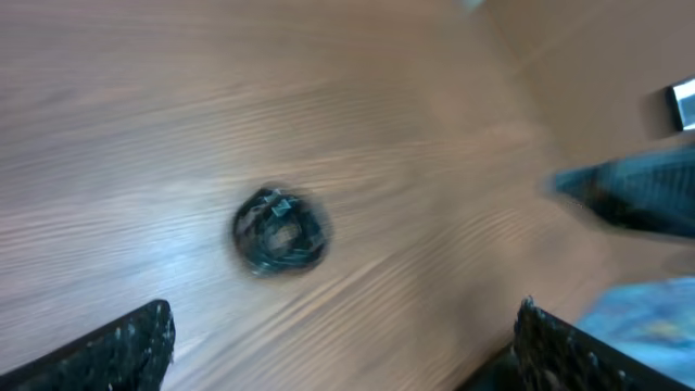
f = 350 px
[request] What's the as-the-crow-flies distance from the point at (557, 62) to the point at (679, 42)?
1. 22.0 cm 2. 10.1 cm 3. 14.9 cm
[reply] 1
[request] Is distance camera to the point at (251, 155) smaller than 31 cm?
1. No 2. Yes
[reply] 1
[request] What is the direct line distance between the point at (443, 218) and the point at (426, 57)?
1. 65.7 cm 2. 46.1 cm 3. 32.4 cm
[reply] 3
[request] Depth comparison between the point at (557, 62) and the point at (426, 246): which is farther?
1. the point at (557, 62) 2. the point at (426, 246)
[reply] 1
